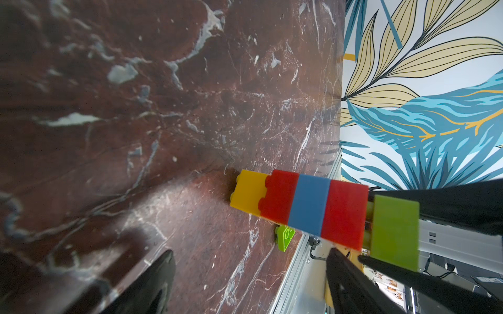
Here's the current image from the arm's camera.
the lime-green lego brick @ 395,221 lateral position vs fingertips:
7.7cm right
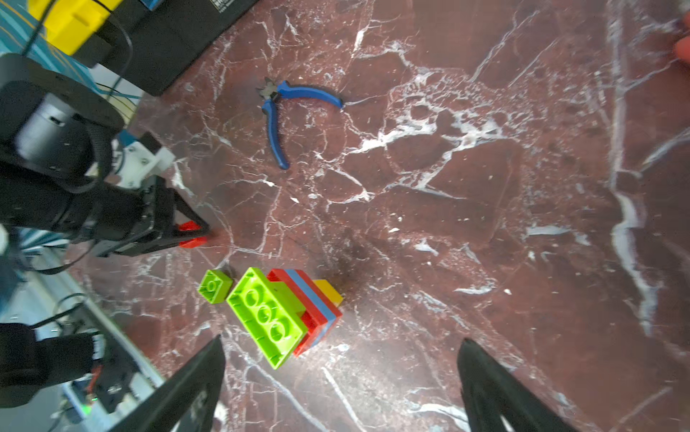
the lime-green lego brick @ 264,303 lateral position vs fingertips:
5.8cm left
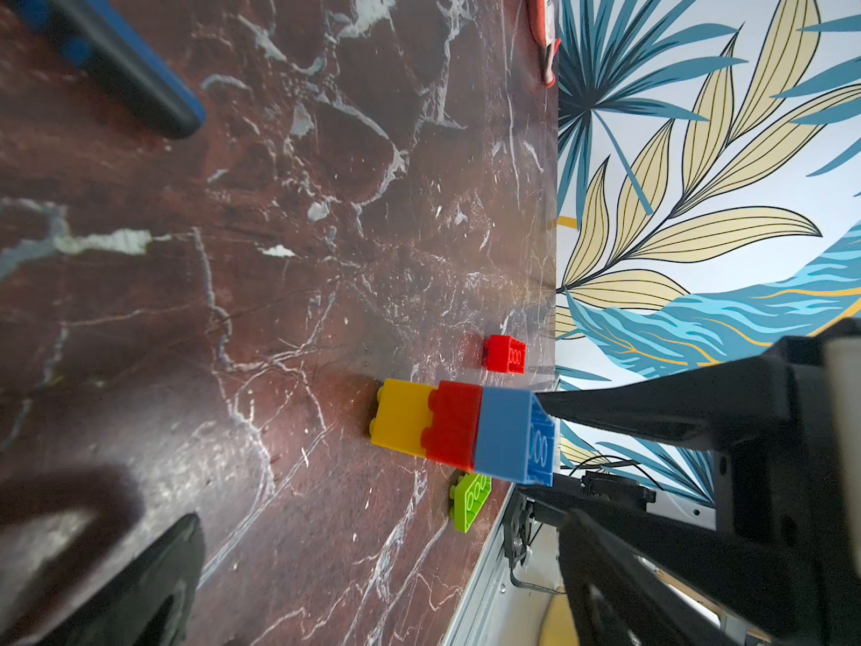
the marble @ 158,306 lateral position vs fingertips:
6.3cm left
